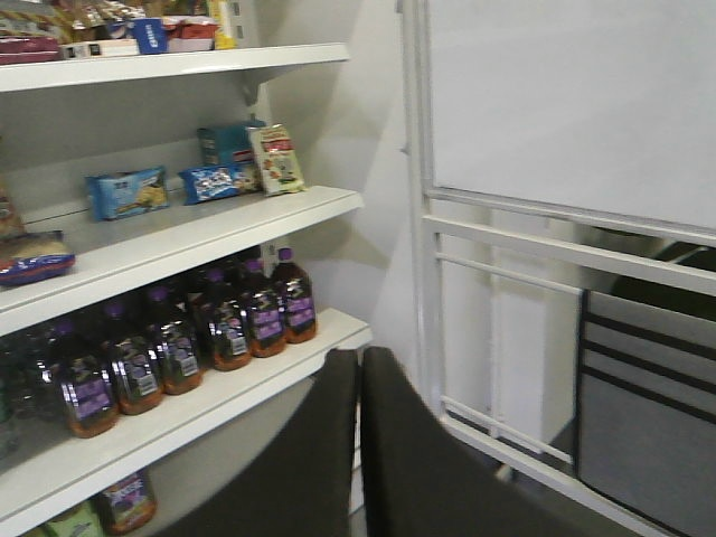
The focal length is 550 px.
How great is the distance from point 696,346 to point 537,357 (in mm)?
613

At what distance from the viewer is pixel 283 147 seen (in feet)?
3.903

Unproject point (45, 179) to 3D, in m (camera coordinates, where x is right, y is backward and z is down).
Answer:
(-0.587, -1.055, -0.137)

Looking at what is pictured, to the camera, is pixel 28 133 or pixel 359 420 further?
pixel 28 133

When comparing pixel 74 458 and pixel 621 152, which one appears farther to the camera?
pixel 74 458

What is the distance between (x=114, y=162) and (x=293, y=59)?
1.465ft

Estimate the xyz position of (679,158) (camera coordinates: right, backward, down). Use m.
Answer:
(0.331, -0.565, -0.095)

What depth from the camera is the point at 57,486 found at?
0.844m

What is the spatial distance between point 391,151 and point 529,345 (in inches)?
21.24

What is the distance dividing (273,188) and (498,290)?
534 mm

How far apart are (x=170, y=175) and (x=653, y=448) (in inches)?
40.58

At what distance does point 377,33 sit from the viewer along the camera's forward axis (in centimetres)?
122.0

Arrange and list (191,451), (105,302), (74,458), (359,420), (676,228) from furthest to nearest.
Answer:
1. (191,451)
2. (105,302)
3. (74,458)
4. (676,228)
5. (359,420)

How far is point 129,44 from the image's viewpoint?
843 millimetres

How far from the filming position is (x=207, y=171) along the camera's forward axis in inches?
46.27

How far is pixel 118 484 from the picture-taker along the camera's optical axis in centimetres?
100.8

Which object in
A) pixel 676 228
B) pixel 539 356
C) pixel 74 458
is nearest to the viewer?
pixel 676 228

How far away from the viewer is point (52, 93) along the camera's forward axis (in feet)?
3.390

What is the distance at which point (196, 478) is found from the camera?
3.943 feet

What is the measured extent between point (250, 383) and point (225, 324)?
0.400ft

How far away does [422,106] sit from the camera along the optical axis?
76.6cm

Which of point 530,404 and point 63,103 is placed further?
point 530,404

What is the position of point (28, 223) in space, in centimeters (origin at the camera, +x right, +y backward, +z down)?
(-61.5, -104.9, -5.4)
